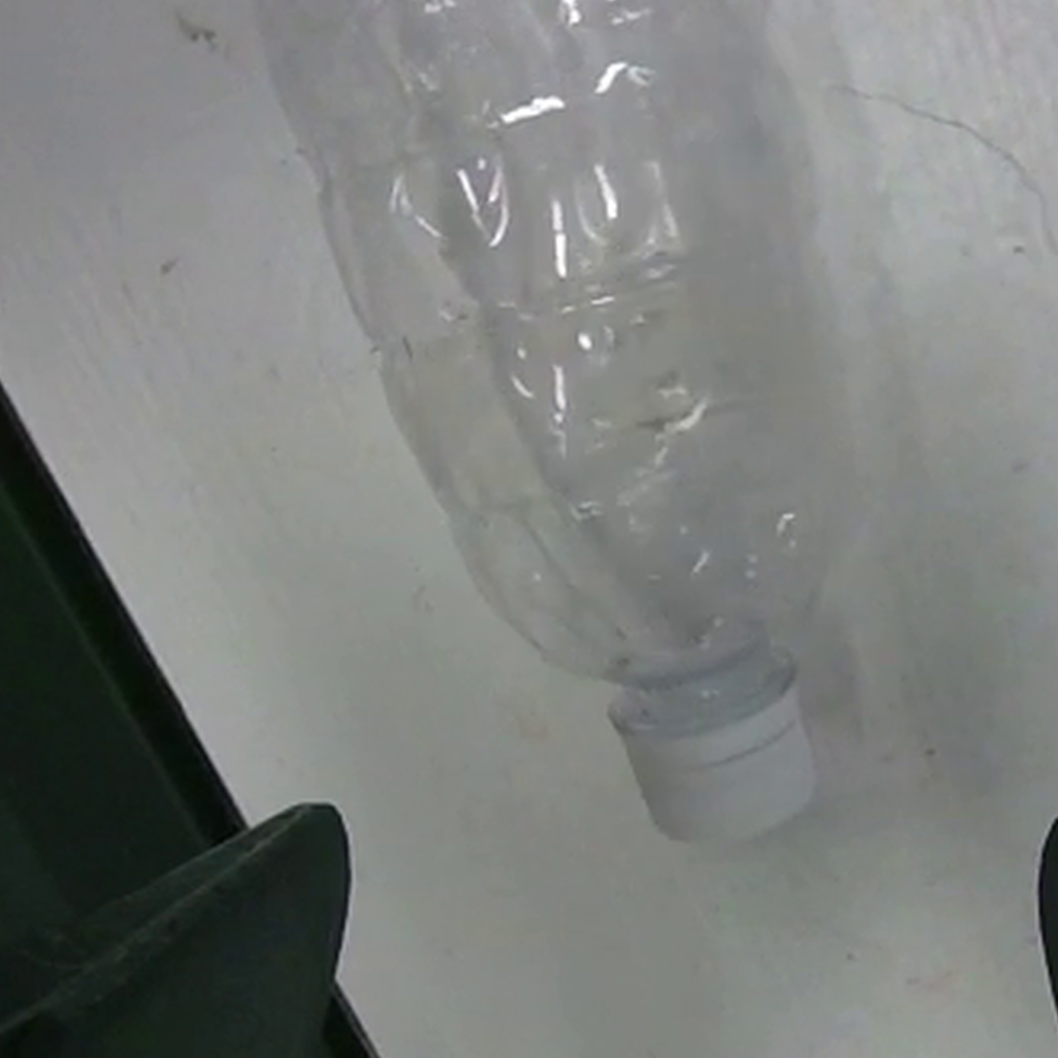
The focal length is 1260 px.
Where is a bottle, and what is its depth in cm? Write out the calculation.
Position in the image: (544, 123)
Opposite edges: (390, 402), (822, 310)
Size in pixels = sqrt((822 - 390)^2 + (402 - 310)^2) = 442 px
Physical size ≈ 7.9 cm
Distance = focal length * physical size / size in pixels = 1260 * 7.9 / 442 = 22.5 cm
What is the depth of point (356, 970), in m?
0.279
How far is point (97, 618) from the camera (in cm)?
25.4
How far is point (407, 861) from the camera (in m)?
0.267
